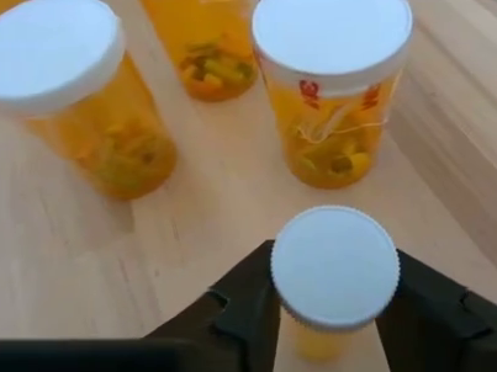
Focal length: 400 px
To fit around the slim bottle near column 49, row 63, the fingers should spread 4.0 cm.
Seen from the camera, the round white cap near column 334, row 14 lies at a depth of 11.2 cm.
